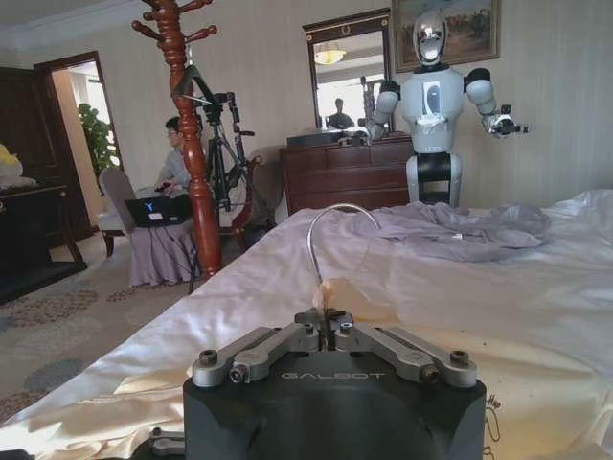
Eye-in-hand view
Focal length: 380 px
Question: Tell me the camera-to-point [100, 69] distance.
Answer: 4.06m.

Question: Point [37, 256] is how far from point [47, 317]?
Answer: 1.27m.

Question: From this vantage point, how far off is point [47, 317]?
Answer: 2.47m.

